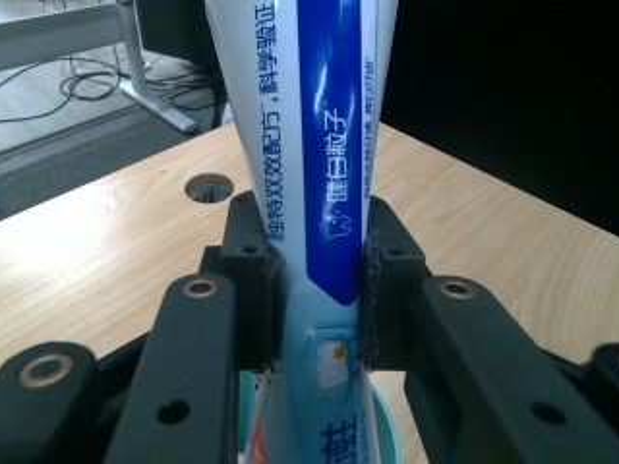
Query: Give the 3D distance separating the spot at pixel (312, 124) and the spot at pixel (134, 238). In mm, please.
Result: 317 mm
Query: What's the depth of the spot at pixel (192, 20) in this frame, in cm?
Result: 150.7 cm
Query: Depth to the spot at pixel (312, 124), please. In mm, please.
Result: 78 mm
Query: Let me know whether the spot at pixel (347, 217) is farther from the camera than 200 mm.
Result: no
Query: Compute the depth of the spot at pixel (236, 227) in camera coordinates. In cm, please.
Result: 9.0 cm
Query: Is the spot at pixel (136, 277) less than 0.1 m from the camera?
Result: no
